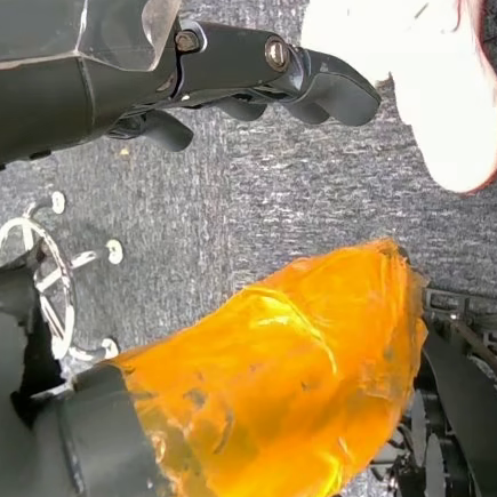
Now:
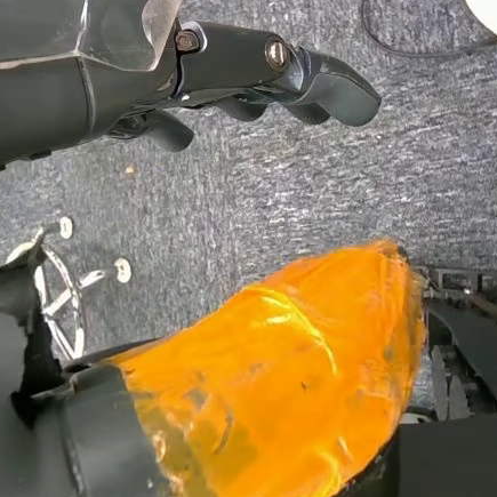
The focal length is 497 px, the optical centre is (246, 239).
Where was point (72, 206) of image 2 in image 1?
[65, 181]
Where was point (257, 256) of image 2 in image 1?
[250, 253]
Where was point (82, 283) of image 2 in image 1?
[73, 264]
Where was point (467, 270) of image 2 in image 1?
[455, 291]
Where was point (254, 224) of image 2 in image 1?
[248, 221]
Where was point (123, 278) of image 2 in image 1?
[115, 259]
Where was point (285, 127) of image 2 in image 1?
[284, 127]
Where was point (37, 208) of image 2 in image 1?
[29, 179]
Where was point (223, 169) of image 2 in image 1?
[220, 162]
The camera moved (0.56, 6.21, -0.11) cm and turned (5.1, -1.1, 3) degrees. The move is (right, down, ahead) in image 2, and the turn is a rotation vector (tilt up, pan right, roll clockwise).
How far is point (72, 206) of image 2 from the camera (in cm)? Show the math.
Match in image 1: (65, 181)
Lens distortion: small
Corrected for the turn = (65, 181) rotated by (-5.1, 1.1, -3) degrees = (75, 235)
Shift in y = 235 − 206 = 29 px
Pixels from centre = 235 − 239 = -4 px
Depth = (focal length × move down − pixels from centre × move ahead) / shift = (497 × 6.21 − (-4) × (-0.11)) / 29 = (3086.37 − 0.44) / 29 = 3085.93 / 29 = 106.4 cm
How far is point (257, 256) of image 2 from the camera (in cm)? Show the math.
Match in image 1: (250, 253)
Lens distortion: small
Corrected for the turn = (250, 253) rotated by (-5.1, 1.1, -3) degrees = (262, 297)
Shift in y = 297 − 256 = 41 px
Pixels from centre = 297 − 239 = 58 px
Depth = (focal length × move down − pixels from centre × move ahead) / shift = (497 × 6.21 − 58 × (-0.11)) / 41 = (3086.37 − (-6.38)) / 41 = 3092.75 / 41 = 75.4 cm
